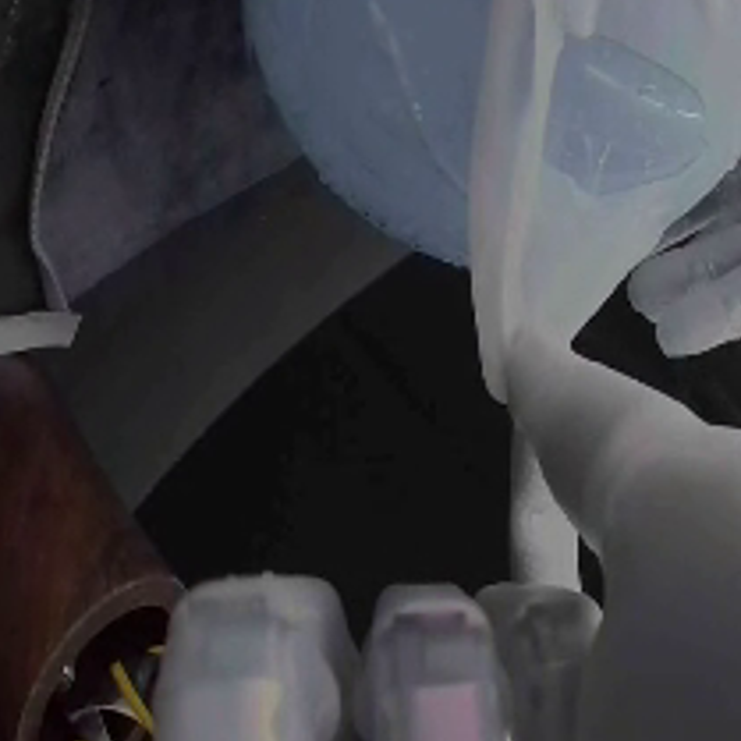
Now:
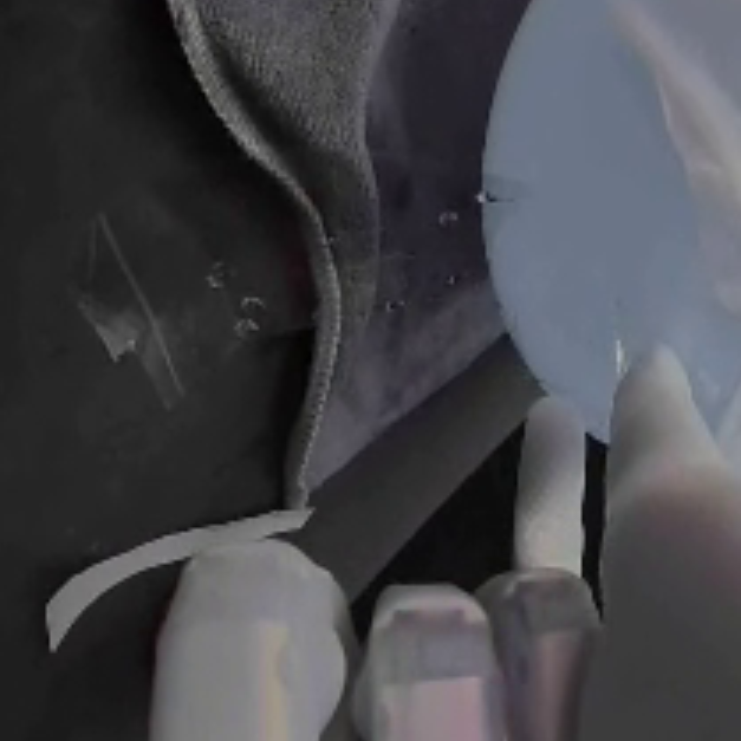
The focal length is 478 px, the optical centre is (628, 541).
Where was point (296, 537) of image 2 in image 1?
[66, 357]
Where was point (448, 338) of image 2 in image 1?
[257, 120]
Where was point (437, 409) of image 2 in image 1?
[249, 219]
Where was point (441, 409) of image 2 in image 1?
[253, 221]
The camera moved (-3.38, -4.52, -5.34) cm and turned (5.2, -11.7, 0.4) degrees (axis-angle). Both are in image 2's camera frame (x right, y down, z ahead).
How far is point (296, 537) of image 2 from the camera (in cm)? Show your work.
Same point in image 1: (66, 357)
Lens distortion: too large to triangulate
Depth ≈ 20.8 cm
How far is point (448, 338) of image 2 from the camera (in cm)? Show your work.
Same point in image 1: (257, 120)
Lens distortion: too large to triangulate
Depth ≈ 23.5 cm
